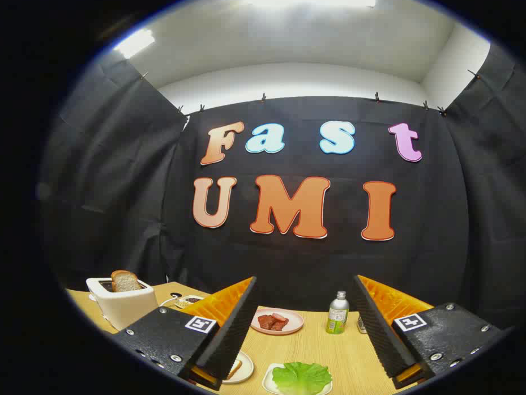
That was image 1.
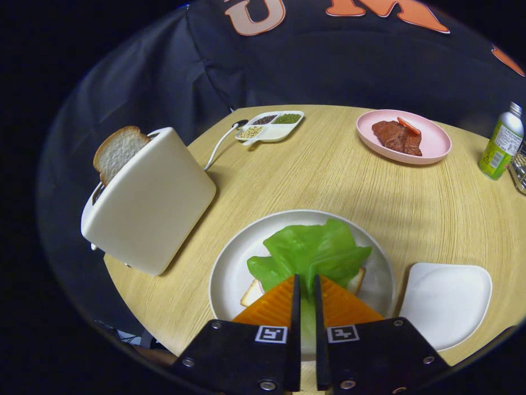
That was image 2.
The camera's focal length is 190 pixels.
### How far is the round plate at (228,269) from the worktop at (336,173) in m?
0.23 m

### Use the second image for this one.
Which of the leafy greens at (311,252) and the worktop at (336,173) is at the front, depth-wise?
the leafy greens

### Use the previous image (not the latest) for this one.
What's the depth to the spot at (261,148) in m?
1.05 m

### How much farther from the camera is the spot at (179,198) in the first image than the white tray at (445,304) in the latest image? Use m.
1.08 m

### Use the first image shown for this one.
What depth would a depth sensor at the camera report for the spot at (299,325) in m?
0.49 m

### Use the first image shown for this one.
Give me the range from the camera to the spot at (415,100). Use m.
0.99 m

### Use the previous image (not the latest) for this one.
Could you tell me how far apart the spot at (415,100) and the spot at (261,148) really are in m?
1.44 m

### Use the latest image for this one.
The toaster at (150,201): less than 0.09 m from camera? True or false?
false

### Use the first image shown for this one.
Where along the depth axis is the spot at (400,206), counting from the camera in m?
0.70 m

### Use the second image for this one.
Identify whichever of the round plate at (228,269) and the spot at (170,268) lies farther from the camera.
the spot at (170,268)

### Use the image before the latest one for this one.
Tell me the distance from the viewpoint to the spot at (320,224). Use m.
0.79 m

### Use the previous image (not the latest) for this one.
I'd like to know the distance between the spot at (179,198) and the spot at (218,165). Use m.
0.37 m

